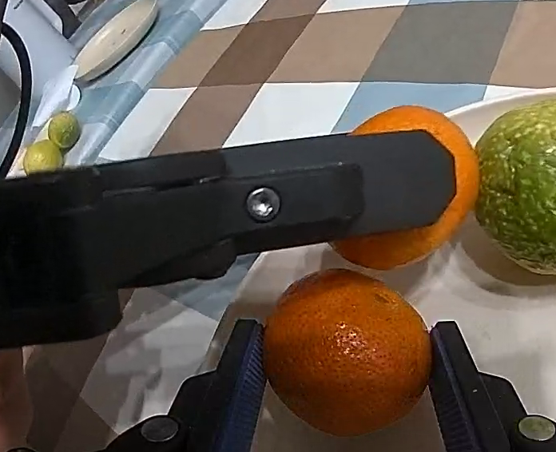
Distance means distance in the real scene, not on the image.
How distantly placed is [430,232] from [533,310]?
0.043 metres

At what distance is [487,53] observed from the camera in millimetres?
187

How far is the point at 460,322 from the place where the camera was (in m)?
0.131

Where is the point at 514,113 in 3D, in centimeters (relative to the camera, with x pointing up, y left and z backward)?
(2.8, -5.8, -10.9)

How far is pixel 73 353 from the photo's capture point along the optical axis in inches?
9.06

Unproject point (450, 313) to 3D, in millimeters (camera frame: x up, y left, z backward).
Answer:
(-26, -50, -134)

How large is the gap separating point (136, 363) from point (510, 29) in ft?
0.723

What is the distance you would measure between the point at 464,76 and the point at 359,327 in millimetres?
133

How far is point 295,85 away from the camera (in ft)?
0.812

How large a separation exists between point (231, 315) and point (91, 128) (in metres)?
0.515

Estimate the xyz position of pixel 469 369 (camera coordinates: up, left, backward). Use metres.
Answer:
(-0.030, -0.038, -0.091)

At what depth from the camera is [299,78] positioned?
25.0 centimetres

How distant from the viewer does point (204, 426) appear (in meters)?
0.082

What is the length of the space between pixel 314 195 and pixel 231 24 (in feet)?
0.967

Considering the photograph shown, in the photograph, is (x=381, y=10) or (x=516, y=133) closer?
(x=516, y=133)

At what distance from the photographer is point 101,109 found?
62.8 cm

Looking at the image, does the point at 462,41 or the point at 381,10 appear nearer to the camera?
the point at 462,41

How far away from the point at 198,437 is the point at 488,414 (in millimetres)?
52

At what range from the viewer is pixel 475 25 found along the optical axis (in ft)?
0.661

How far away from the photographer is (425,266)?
0.147m

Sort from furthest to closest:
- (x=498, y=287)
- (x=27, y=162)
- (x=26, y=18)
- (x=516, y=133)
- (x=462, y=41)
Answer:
(x=26, y=18) → (x=27, y=162) → (x=462, y=41) → (x=498, y=287) → (x=516, y=133)

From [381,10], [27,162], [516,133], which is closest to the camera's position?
[516,133]

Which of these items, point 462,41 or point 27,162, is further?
point 27,162
